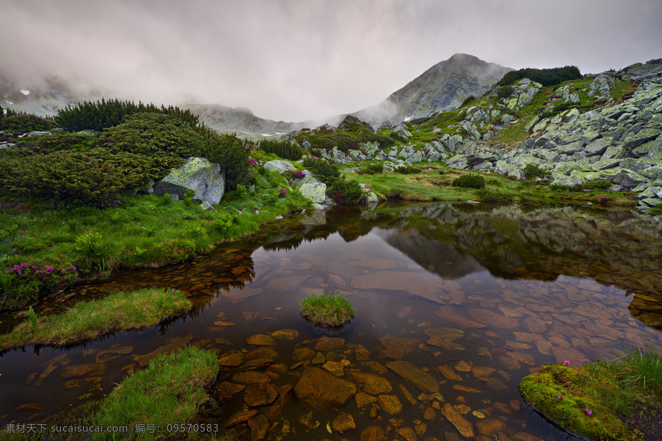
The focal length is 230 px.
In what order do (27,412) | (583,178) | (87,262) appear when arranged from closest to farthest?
1. (27,412)
2. (87,262)
3. (583,178)

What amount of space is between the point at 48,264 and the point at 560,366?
13853 mm

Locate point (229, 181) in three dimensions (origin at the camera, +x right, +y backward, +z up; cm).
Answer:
(-865, -1962, 335)

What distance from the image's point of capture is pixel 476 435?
137 inches

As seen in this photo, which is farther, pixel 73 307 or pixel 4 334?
pixel 73 307

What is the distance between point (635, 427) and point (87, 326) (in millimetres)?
10475

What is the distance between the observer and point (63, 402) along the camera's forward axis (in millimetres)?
3775

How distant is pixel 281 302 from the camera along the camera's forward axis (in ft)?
24.5

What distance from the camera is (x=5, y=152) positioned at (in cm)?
1164

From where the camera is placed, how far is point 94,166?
1171cm

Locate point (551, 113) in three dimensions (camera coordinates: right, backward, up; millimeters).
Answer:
(56168, -58844, 27205)

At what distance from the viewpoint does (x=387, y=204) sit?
30219 millimetres

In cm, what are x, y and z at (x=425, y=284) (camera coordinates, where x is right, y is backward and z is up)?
(364, -893, -246)

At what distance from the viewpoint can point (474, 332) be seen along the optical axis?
6.00m

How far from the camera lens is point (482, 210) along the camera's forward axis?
26.8 m

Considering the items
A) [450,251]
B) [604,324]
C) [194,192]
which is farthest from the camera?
[194,192]

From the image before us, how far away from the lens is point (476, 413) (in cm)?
382

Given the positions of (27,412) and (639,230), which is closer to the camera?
(27,412)

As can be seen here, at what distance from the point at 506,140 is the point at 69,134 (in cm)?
8415

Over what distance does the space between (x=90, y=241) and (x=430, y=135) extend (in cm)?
8478

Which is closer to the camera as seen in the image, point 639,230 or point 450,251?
point 450,251

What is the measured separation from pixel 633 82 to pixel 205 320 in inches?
4327

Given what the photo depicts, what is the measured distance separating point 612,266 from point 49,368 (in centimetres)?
1910
